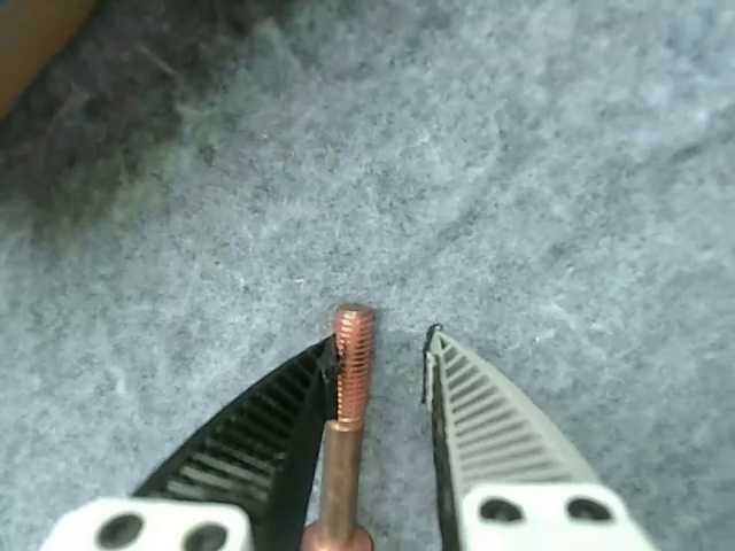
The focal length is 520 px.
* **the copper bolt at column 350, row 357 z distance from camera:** 123 mm
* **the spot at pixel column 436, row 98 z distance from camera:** 112 mm
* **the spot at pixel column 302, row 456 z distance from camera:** 100 mm
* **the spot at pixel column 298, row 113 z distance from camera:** 116 mm
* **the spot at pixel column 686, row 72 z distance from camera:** 106 mm
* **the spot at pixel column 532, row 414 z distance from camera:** 95 mm
